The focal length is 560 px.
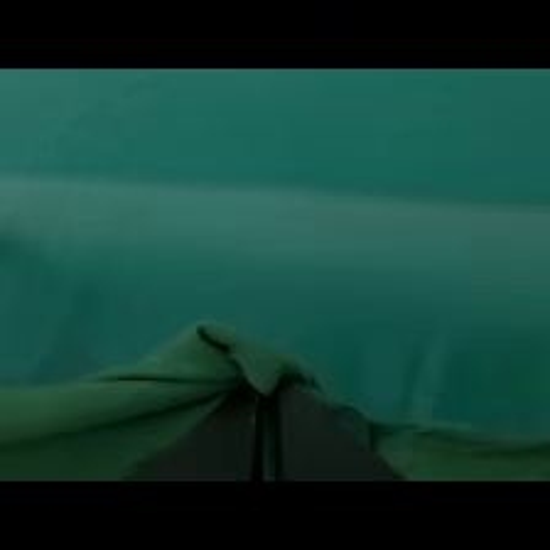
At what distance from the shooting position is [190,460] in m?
0.11

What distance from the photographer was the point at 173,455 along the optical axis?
112 millimetres
